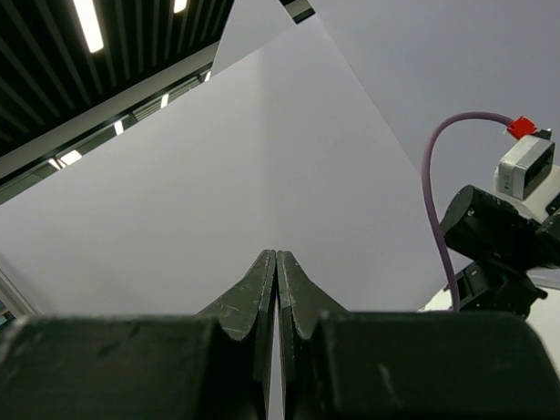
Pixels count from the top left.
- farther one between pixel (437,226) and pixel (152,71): pixel (152,71)
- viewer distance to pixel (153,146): 83.6 centimetres
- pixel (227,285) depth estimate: 89.0 centimetres
